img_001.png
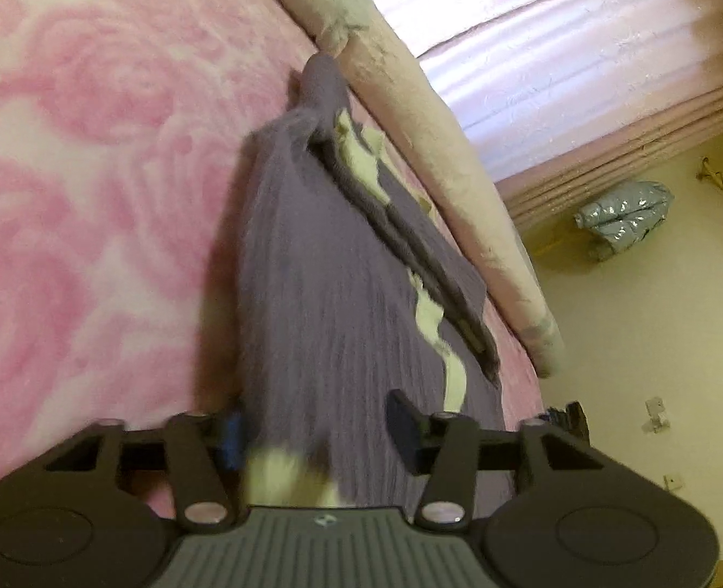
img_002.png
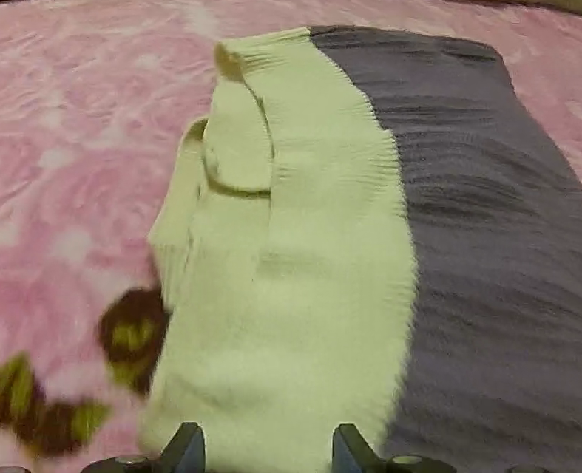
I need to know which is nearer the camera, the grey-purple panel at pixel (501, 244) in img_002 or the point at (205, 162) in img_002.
The grey-purple panel at pixel (501, 244) in img_002

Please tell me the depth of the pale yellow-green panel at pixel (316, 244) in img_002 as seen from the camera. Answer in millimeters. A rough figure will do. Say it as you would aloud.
Two hundred forty-eight millimetres

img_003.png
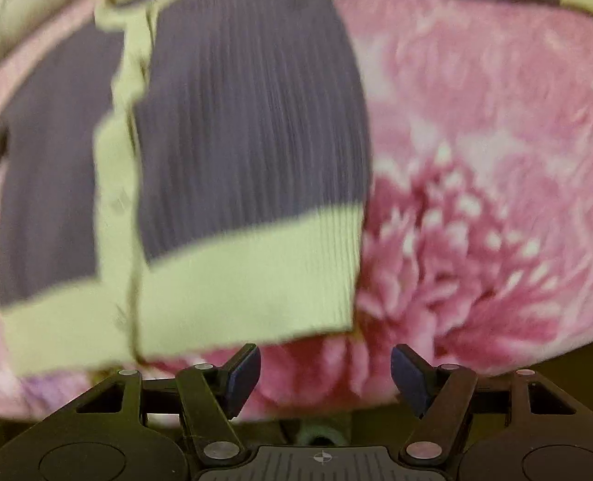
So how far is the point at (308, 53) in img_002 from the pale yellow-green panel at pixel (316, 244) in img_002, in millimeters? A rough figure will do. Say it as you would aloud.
Two hundred ten millimetres

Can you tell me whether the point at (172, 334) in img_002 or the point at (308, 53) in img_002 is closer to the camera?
The point at (172, 334) in img_002

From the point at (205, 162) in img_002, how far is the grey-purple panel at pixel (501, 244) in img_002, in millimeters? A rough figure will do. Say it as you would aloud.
One hundred sixty-three millimetres

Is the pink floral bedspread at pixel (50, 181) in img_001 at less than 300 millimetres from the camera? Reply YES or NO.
YES

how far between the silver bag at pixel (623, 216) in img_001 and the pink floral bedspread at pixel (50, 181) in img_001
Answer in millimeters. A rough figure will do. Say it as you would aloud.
Two thousand three hundred forty-two millimetres

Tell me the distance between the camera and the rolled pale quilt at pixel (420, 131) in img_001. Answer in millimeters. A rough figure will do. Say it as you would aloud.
Six hundred fifty-two millimetres

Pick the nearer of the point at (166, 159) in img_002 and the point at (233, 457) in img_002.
The point at (233, 457) in img_002

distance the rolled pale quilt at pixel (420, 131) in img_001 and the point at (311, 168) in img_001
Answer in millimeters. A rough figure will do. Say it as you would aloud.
Four hundred forty-two millimetres

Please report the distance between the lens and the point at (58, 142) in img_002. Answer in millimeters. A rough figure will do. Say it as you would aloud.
Three hundred fifty-four millimetres

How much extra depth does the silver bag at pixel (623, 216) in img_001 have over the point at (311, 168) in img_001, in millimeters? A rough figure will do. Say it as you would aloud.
One thousand five hundred fifty-nine millimetres

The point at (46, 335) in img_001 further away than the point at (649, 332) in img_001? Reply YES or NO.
NO

